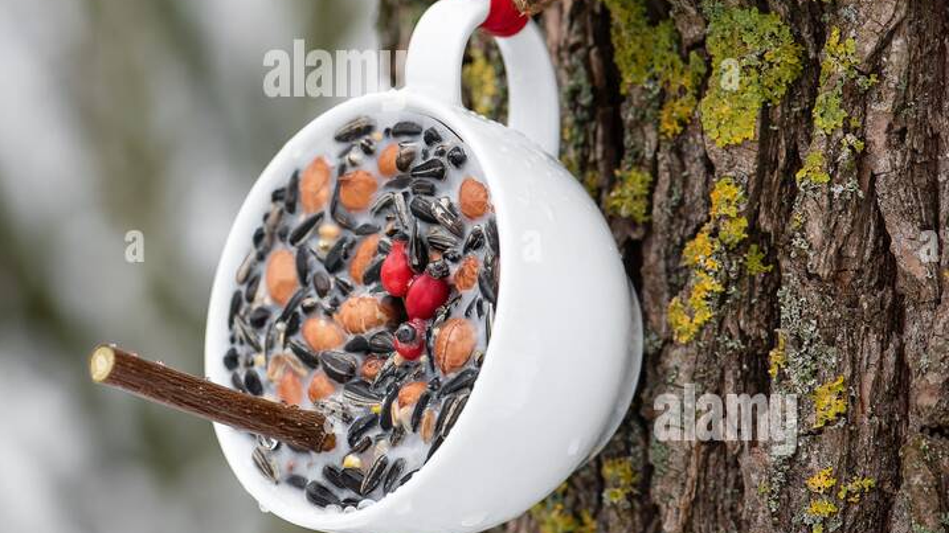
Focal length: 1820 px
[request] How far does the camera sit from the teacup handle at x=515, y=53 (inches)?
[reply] Looks like 15.8 in.
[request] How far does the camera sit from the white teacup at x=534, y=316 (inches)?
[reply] Looks like 13.8 in.
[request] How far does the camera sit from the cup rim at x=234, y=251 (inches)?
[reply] Looks like 15.5 in.
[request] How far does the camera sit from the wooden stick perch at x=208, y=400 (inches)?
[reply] Looks like 14.0 in.
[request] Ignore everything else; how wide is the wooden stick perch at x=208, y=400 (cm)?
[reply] The wooden stick perch at x=208, y=400: about 0.8 cm.
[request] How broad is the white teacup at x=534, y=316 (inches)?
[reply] Maybe 3.3 in.
